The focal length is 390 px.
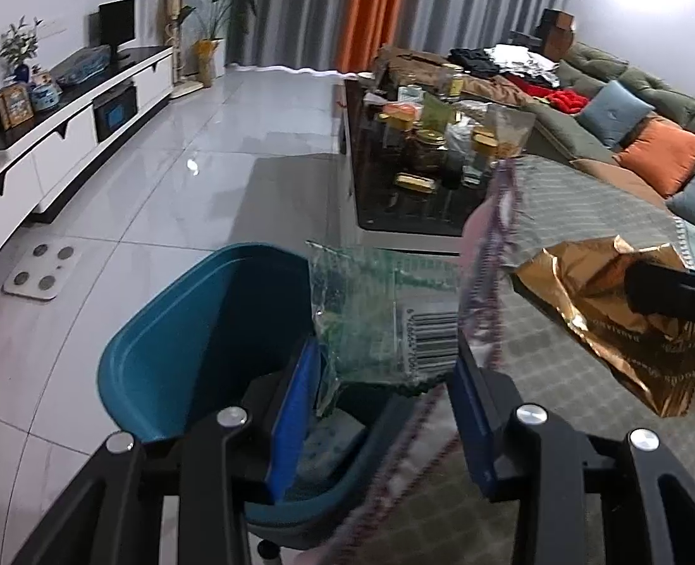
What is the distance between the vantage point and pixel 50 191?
4.086 feet

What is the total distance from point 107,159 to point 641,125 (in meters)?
2.870

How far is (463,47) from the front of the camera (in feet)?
9.891

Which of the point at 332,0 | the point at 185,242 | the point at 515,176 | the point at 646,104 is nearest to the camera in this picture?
the point at 515,176

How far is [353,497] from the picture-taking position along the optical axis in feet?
0.612

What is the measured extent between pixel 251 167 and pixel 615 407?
1829 mm

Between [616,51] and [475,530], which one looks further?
[616,51]

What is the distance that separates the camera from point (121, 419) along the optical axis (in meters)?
0.198

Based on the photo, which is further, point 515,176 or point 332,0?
point 332,0

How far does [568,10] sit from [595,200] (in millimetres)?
3731

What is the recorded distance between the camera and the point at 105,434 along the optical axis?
2.539 ft

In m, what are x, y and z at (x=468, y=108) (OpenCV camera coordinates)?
(0.383, -0.553, 1.115)

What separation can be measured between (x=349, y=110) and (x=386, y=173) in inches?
19.88

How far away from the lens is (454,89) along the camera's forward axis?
5.302ft

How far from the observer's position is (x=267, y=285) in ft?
1.120

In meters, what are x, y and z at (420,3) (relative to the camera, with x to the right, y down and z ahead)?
(0.597, -2.436, 2.743)

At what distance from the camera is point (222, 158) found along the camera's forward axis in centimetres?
181.8

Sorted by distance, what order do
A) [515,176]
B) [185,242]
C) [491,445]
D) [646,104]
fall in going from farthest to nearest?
[646,104] > [185,242] > [515,176] > [491,445]

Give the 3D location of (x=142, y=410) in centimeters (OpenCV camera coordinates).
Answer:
(-15.1, 9.6, 24.8)

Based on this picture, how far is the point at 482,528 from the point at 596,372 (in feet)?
0.388

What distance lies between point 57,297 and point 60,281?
2.92 inches

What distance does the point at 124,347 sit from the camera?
24.2 cm

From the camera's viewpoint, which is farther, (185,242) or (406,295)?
(185,242)
